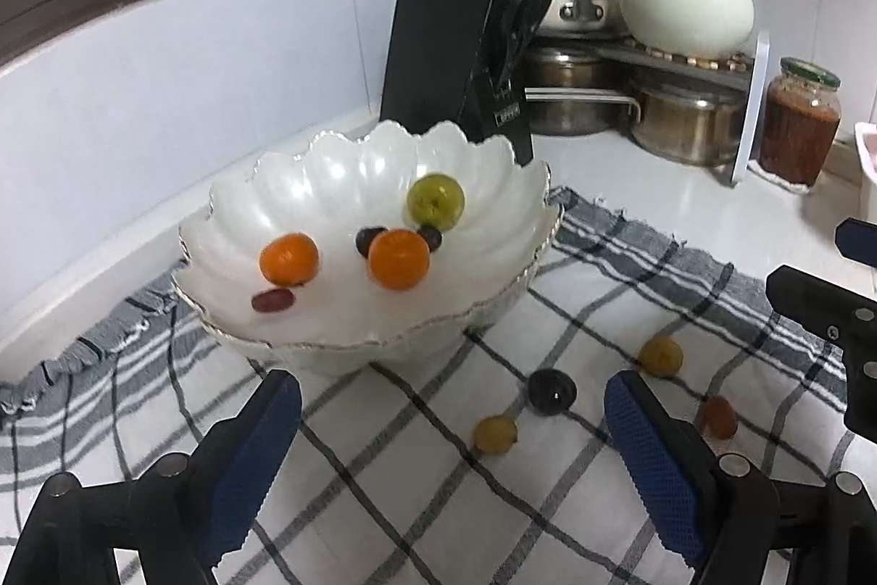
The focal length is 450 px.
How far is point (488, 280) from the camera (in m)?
0.32
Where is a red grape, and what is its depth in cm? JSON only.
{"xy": [272, 299], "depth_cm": 30.8}
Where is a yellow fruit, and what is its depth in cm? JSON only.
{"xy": [494, 434], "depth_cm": 22.0}
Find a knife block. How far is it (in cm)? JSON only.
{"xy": [443, 51], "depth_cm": 38.1}
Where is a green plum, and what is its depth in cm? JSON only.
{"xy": [435, 201], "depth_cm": 35.7}
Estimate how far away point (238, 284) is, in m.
0.32
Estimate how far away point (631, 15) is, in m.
0.40
